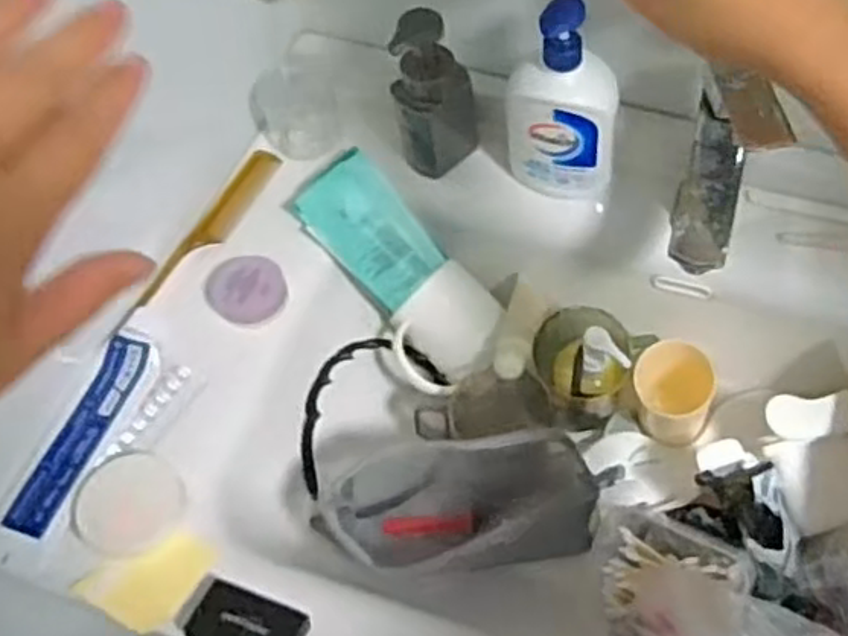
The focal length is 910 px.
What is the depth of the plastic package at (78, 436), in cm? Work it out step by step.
Edge pixels: (146, 338), (22, 536)
Physical size ≈ 16.1 cm
Apparent size = √((146 - 22)² + (536 - 338)²) = 234 px
Distance from the camera = focal length · physical size / apparent size = 910 · 16.1 / 234 = 62.6 cm
